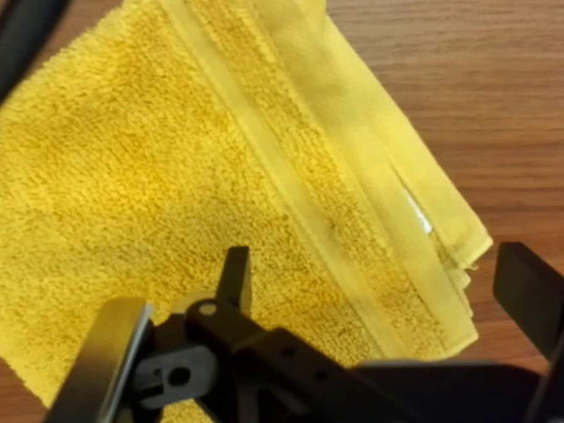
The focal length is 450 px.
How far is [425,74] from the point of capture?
199 mm

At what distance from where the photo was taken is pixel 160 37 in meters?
0.179

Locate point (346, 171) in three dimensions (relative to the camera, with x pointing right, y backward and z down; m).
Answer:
(0.028, -0.193, -0.017)

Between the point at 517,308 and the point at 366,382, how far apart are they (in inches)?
3.53

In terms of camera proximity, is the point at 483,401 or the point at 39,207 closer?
the point at 483,401

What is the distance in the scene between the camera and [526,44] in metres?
0.201

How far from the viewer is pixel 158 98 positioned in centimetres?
18.4

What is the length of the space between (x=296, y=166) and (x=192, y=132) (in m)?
0.045

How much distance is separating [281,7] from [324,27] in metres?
0.019

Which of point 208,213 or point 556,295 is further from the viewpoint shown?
point 208,213

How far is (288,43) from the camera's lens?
183 millimetres

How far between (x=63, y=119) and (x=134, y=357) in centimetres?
12.2

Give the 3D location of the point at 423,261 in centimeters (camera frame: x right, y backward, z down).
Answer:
(6.3, -20.0, 2.2)

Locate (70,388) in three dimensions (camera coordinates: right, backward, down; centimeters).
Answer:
(-4.0, -8.8, 3.4)

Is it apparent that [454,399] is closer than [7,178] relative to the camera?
Yes

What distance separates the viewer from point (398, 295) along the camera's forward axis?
0.202m

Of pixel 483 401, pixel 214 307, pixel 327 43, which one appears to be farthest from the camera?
pixel 327 43

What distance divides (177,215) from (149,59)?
63mm

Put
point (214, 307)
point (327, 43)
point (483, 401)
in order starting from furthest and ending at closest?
point (327, 43)
point (214, 307)
point (483, 401)

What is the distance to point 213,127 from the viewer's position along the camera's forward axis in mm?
186

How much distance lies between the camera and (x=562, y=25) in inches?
7.91

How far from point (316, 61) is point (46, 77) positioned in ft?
0.349

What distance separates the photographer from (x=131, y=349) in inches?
3.89
